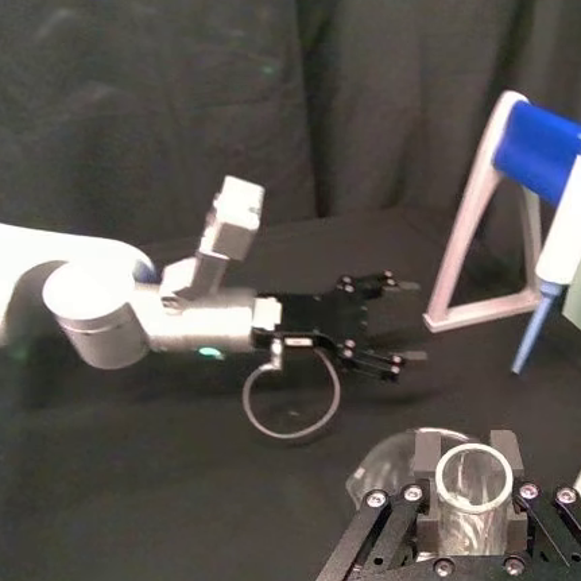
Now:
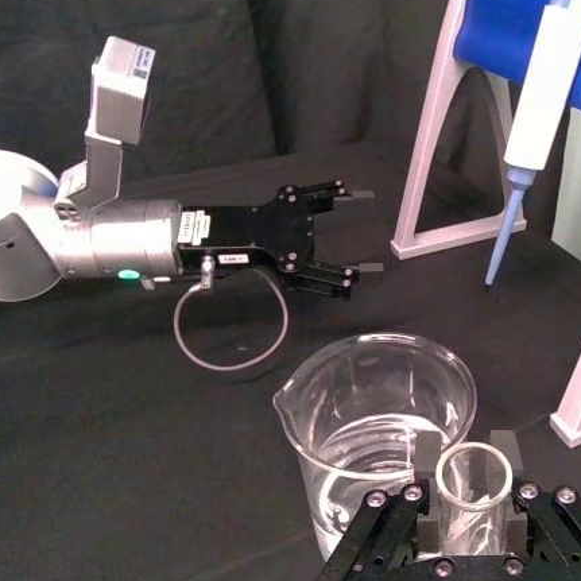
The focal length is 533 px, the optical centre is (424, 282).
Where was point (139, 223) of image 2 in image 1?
[222, 309]
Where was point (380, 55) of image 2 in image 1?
[418, 134]
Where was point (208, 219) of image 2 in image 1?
[279, 306]
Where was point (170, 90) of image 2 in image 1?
[230, 161]
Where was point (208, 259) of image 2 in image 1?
[277, 342]
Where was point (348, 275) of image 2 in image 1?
[396, 362]
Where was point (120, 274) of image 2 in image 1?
[201, 350]
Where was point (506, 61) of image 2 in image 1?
[539, 182]
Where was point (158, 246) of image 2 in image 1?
[238, 330]
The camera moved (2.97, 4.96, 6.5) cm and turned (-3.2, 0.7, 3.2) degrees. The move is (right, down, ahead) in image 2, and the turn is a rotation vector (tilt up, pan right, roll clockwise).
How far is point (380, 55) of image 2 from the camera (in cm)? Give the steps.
In image 1: (418, 134)
Lens distortion: small
With the camera's turn undone = (418, 134) rotated by (3.2, -0.7, -3.2) degrees = (402, 102)
Shift in y = 102 - 55 = 47 px
Pixels from centre = 102 - 282 = -180 px
Depth = (focal length * move down - pixels from centre * move ahead) / shift = (533 * 4.96 - (-180) * 6.5) / 47 = (2643.68 - (-1170)) / 47 = 3813.68 / 47 = 81.1 cm
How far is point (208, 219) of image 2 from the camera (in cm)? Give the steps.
In image 1: (279, 306)
Lens distortion: small
With the camera's turn undone = (279, 306) rotated by (3.2, -0.7, -3.2) degrees = (273, 285)
Shift in y = 285 - 219 = 66 px
Pixels from centre = 285 - 282 = 3 px
Depth = (focal length * move down - pixels from centre * move ahead) / shift = (533 * 4.96 - 3 * 6.5) / 66 = (2643.68 - 19.5) / 66 = 2624.18 / 66 = 39.8 cm
